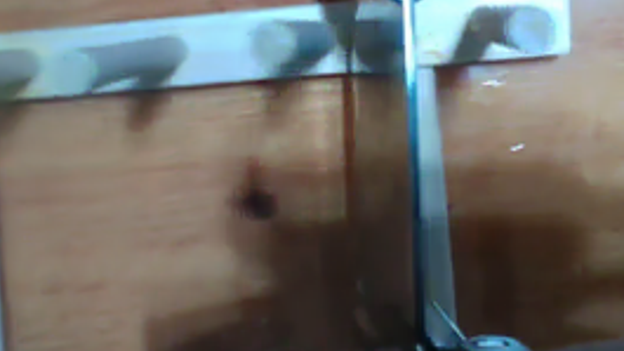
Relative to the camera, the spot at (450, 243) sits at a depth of 12.2 inches.
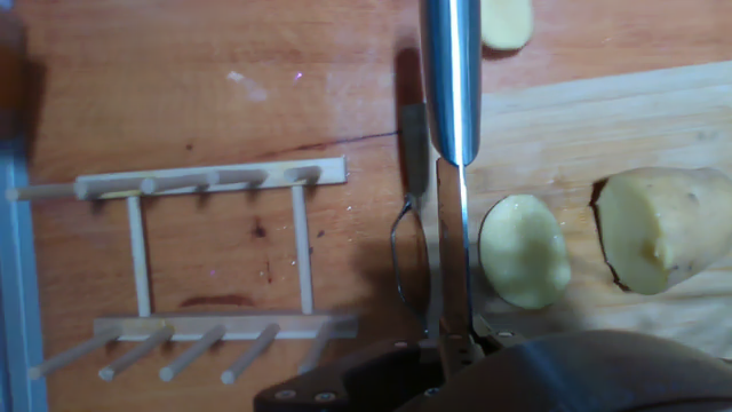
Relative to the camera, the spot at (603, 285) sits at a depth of 15.2 inches.
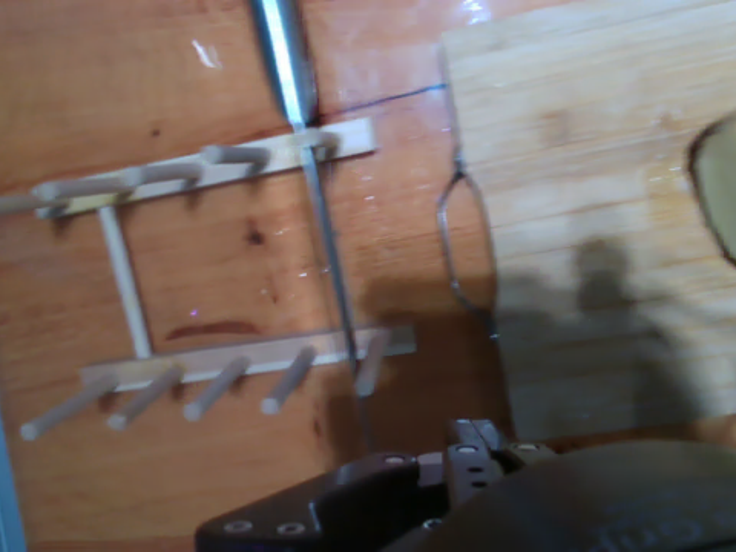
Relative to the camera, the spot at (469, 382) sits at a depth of 17.0 inches.
